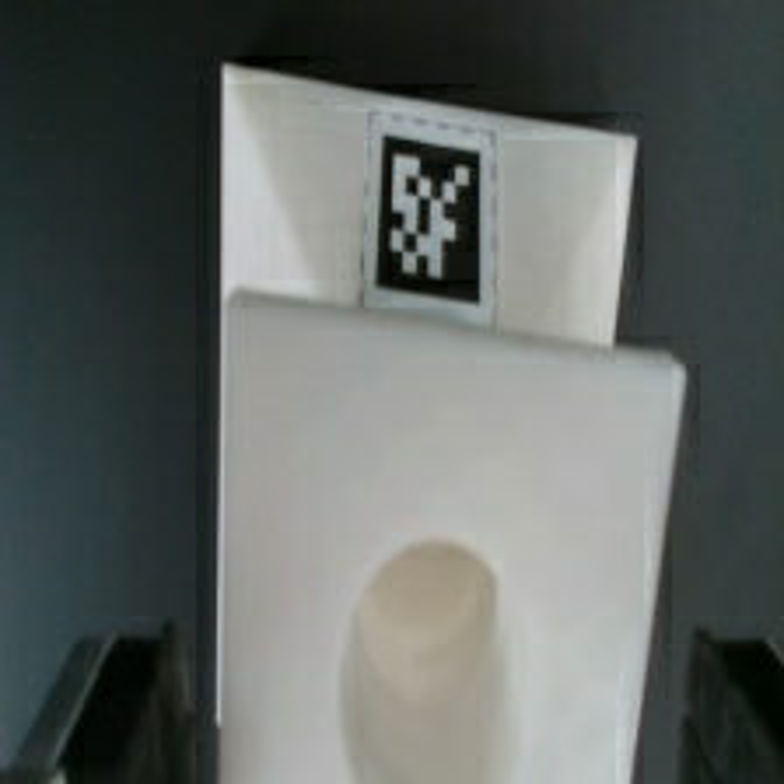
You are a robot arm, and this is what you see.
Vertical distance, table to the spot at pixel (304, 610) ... 64 mm
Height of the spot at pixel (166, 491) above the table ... 0 mm
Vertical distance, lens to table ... 128 mm
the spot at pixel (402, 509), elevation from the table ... 64 mm
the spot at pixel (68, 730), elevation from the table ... 69 mm
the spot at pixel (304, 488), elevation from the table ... 64 mm
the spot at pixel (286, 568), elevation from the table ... 64 mm
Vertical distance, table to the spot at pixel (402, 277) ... 22 mm
